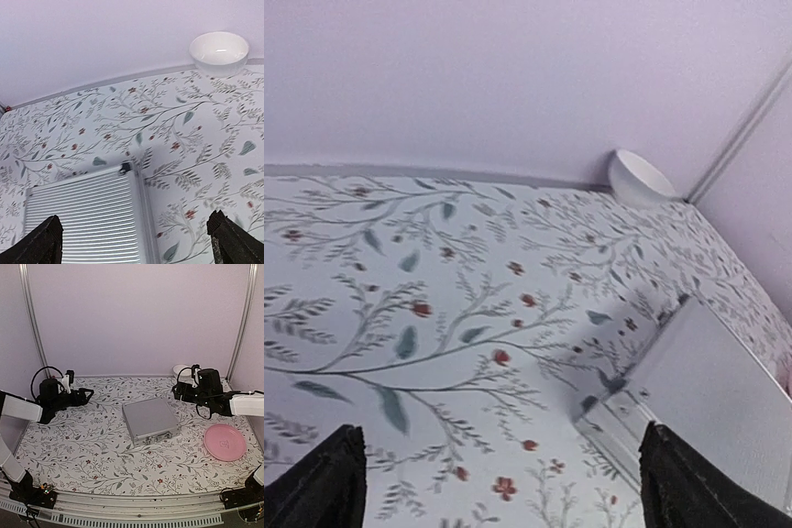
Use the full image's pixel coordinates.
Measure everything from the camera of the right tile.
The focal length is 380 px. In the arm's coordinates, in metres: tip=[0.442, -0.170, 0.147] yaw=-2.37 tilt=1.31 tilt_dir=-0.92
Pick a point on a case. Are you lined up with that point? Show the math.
Case: pixel (731, 402)
Where the gripper would land if lowered straight down: (405, 511)
Offset right in the picture ≈ 0.256 m
Offset up in the picture ≈ 0.082 m
Picture right, in the arm's axes = (cos(yaw), sin(yaw)) = (cos(-2.37), sin(-2.37)) = (-0.717, -0.697)
Picture up, in the arm's axes = (-sin(yaw), cos(yaw)) = (0.697, -0.717)
Move = offset right × picture right + offset up × picture up = 0.256 × (-0.717, -0.697) + 0.082 × (0.697, -0.717) = (-0.126, -0.237) m
Goal = tip + move = (0.442, -0.170) + (-0.126, -0.237) = (0.316, -0.407) m
Length of the move = √((-0.126)² + (-0.237)²) = 0.268 m
Lined up (within 0.02 m)? 0.268 ≥ 0.02, so no
